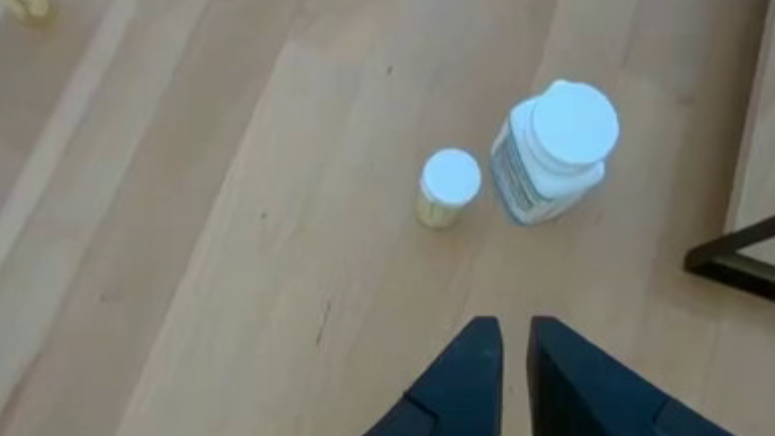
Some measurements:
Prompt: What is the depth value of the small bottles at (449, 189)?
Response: 29 cm

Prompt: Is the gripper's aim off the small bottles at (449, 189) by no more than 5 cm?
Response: Yes

